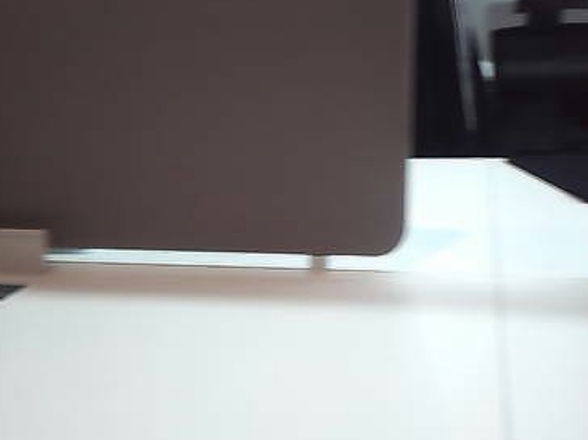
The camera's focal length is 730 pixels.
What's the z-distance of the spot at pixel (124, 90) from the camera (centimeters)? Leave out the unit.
81.8

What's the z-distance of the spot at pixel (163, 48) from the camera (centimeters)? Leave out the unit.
79.5

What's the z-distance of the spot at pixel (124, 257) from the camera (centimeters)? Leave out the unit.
93.3

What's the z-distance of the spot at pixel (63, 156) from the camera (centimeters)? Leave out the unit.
85.8

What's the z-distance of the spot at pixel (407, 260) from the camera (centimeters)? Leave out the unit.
87.1

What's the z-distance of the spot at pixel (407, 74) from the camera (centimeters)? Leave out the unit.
75.3

